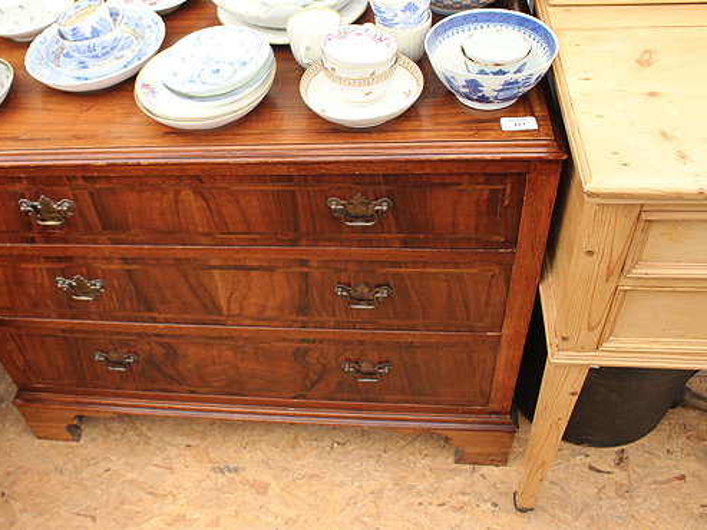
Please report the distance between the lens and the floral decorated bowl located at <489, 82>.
138.8 centimeters
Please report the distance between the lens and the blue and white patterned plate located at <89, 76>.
156.0 centimeters
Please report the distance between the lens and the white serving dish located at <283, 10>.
156.2 centimeters
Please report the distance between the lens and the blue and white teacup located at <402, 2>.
148.1 centimeters
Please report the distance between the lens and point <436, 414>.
179.9 centimeters
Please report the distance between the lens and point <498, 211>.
145.5 centimeters
